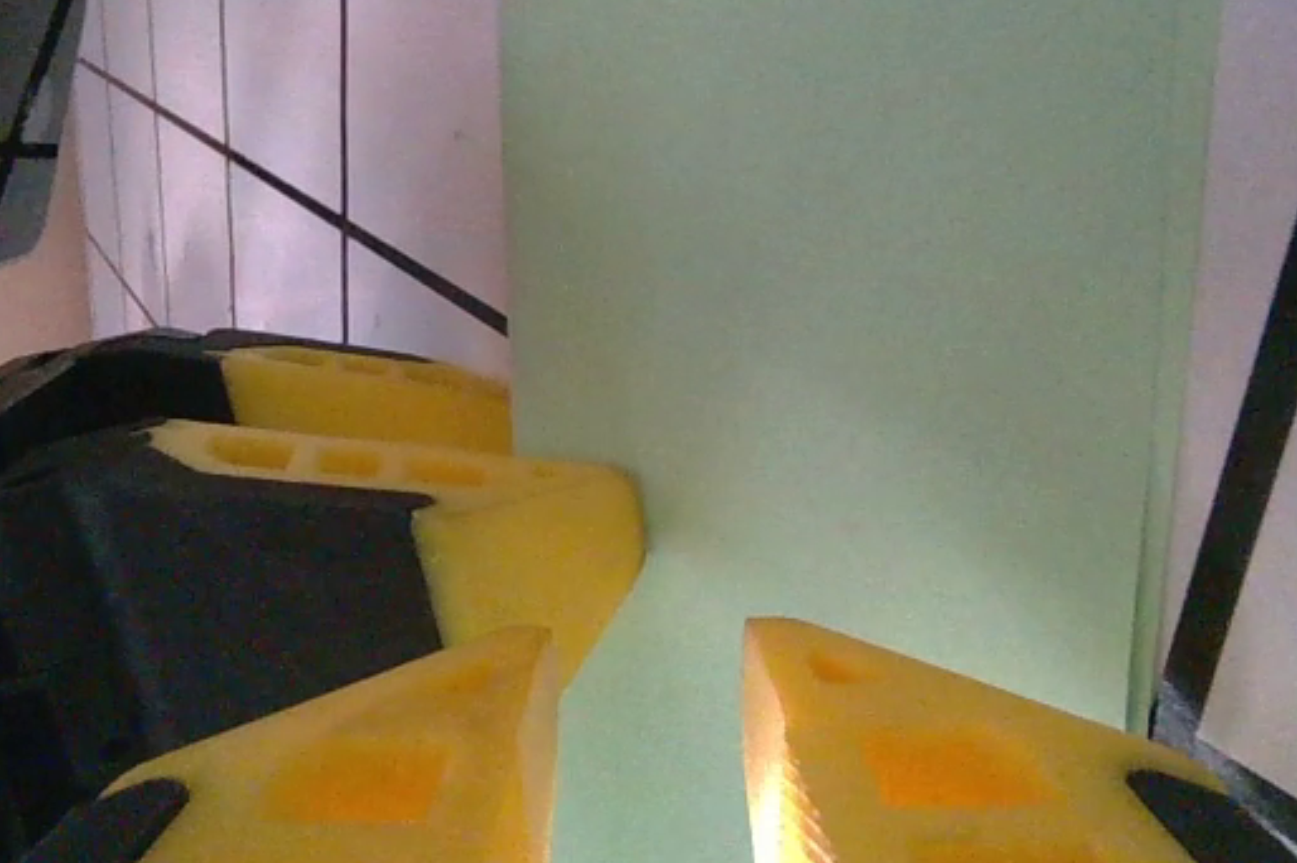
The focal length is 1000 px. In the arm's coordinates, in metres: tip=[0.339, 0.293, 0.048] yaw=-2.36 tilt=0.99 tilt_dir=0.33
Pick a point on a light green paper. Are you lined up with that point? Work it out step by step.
Light green paper: pixel (861, 49)
Going straight down, the gripper lands at: (894, 586)
Offset right in the image ≈ -0.002 m
Offset up in the image ≈ 0.060 m
Image right, in the arm's axes = (cos(yaw), sin(yaw)) = (cos(-2.36), sin(-2.36)) = (-0.710, -0.704)
Image up, in the arm's axes = (-sin(yaw), cos(yaw)) = (0.704, -0.710)
Move = offset right × image right + offset up × image up = -0.002 × (-0.710, -0.704) + 0.060 × (0.704, -0.710) = (0.044, -0.041) m
Target = tip + move = (0.339, 0.293) + (0.044, -0.041) = (0.383, 0.252) m
Length of the move = √(0.044² + (-0.041)²) = 0.060 m
Lined up (within 0.02 m)? 0.060 ≥ 0.02, so no
